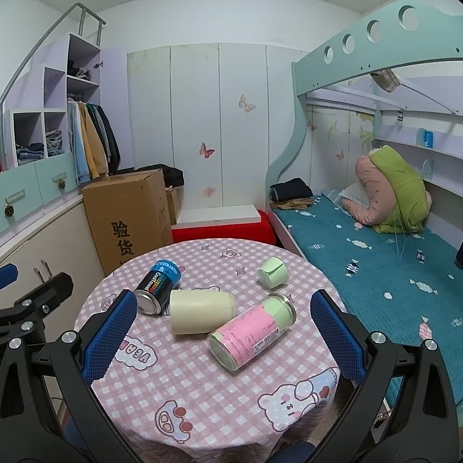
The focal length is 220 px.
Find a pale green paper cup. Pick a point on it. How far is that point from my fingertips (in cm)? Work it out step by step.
Where the fingertips would meet: at (225, 289), depth: about 12.9 cm
Pale green paper cup: at (273, 272), depth: about 43.2 cm
Forward = object depth - fingertip depth = 43.2 - 12.9 = 30.3 cm
Right of the fingertips: about 10.0 cm
Down from the fingertips: about 5.1 cm
Straight-line distance = sqrt(forward^2 + right^2 + down^2) = sqrt(30.3^2 + 10.0^2 + 5.1^2) = 32.3 cm
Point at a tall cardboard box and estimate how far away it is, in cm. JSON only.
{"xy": [127, 208], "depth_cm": 113.1}
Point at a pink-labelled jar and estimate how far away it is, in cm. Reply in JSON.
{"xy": [238, 341], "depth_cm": 26.9}
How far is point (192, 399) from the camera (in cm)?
23.8
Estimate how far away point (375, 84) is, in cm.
139.8
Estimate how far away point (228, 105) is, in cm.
158.3
